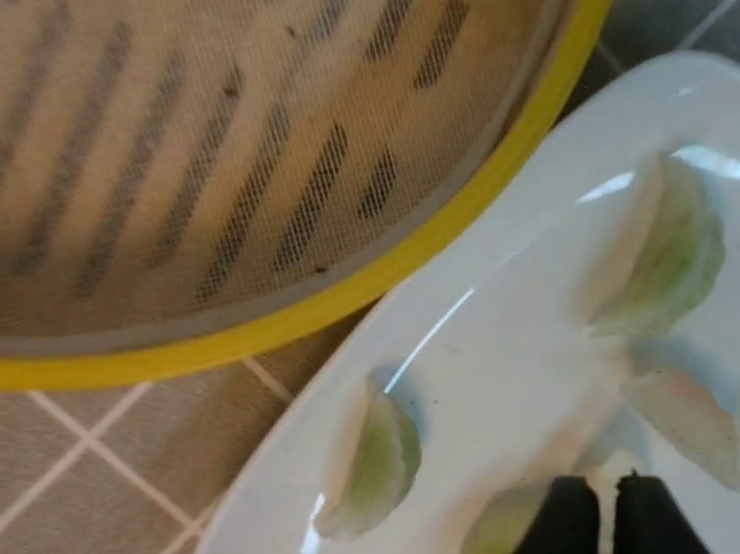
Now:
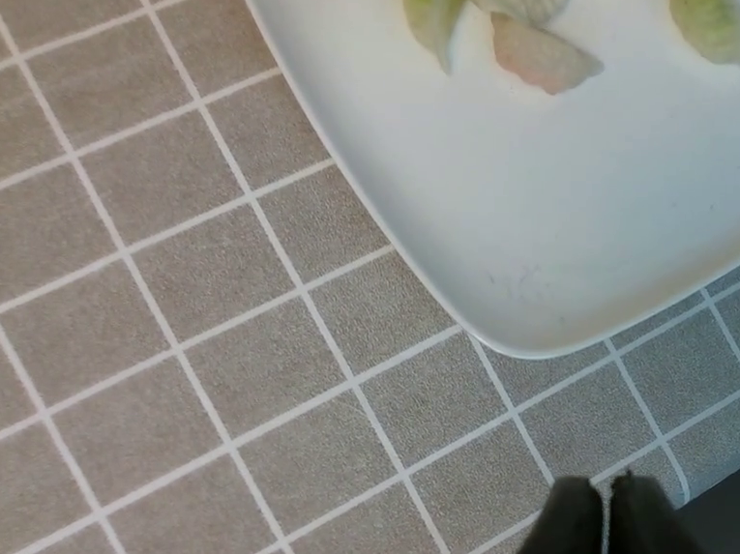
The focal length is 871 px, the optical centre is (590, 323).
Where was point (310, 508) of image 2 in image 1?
out of view
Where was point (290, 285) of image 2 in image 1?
out of view
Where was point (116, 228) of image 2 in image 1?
out of view
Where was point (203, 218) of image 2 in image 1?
out of view
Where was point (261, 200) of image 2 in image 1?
out of view
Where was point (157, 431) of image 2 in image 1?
out of view
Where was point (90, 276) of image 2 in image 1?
out of view
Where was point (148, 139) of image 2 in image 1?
out of view
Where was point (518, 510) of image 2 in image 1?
out of view
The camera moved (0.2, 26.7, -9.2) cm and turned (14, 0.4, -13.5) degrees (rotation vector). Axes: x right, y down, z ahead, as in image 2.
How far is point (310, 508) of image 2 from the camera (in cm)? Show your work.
Match in image 1: out of view, so can't triangulate
Estimated depth: about 31.7 cm
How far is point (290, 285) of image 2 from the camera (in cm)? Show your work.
Match in image 1: out of view, so can't triangulate
Estimated depth: about 32.5 cm
